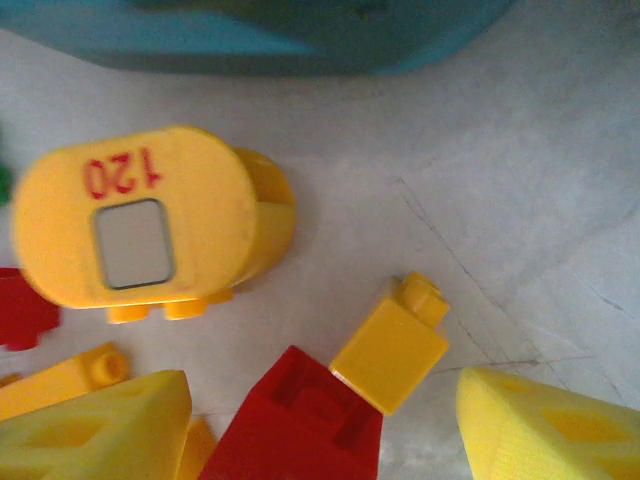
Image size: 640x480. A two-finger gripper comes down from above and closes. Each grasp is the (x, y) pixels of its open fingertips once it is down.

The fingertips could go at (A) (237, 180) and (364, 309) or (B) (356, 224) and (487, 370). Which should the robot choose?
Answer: B

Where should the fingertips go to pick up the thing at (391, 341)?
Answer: [[335, 270], [460, 365]]

